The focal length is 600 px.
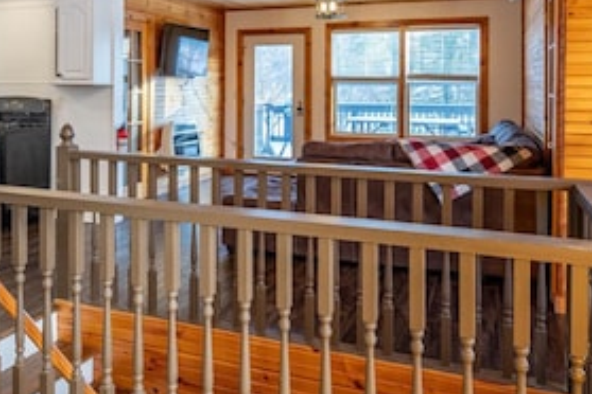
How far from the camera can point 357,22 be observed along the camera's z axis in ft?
25.7

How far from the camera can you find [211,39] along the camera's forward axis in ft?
26.2

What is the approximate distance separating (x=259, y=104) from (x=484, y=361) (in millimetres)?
5978

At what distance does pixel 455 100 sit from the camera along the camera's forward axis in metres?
7.63

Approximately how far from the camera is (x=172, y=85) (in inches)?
286

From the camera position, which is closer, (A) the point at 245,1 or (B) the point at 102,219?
(B) the point at 102,219

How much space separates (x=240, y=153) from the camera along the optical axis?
852 cm

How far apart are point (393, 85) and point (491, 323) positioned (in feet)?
16.0

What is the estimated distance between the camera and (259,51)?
8.30 metres

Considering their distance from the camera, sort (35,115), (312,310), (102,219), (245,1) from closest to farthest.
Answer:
(102,219)
(312,310)
(35,115)
(245,1)

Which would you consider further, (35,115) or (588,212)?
(35,115)

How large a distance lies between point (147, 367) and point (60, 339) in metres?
0.55

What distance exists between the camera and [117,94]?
17.4 ft

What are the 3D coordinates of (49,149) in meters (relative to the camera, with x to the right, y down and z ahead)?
(-2.29, -0.45, 5.36)

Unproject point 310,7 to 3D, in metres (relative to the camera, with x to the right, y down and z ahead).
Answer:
(0.18, -2.59, 7.93)

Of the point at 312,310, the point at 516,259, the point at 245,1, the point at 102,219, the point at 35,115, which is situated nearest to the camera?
the point at 516,259

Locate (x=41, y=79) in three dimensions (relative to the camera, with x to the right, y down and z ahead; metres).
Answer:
(-2.36, -1.09, 5.26)

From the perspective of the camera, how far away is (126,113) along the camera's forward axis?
6454 millimetres

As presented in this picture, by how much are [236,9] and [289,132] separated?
1.89 metres

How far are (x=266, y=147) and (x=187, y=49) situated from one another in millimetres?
1941

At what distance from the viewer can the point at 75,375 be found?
1909 mm

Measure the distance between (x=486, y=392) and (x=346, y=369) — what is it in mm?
580

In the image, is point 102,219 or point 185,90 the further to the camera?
point 185,90
